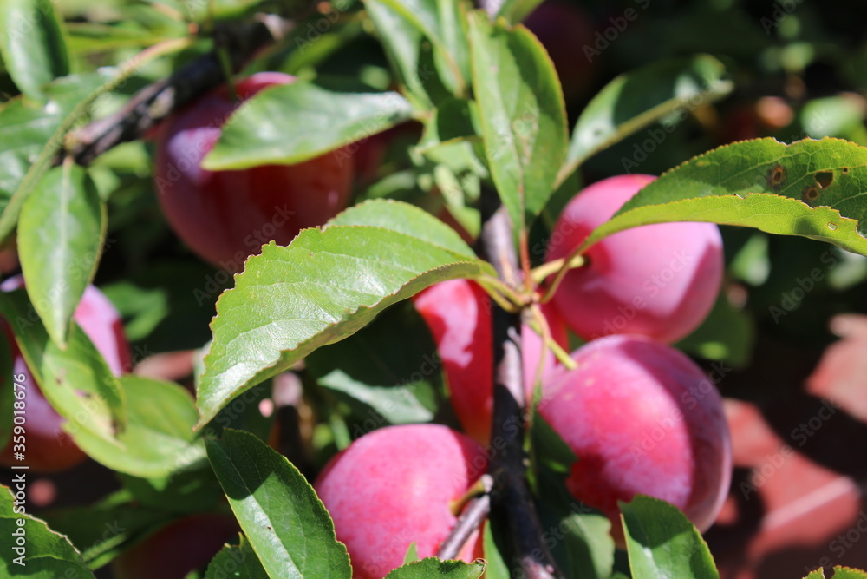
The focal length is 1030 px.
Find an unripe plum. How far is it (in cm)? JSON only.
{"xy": [642, 428], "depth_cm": 22.5}
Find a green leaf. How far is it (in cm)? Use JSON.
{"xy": [320, 295], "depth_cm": 18.7}
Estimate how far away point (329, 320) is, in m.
0.183
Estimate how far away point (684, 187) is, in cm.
21.6
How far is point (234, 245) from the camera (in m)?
0.274
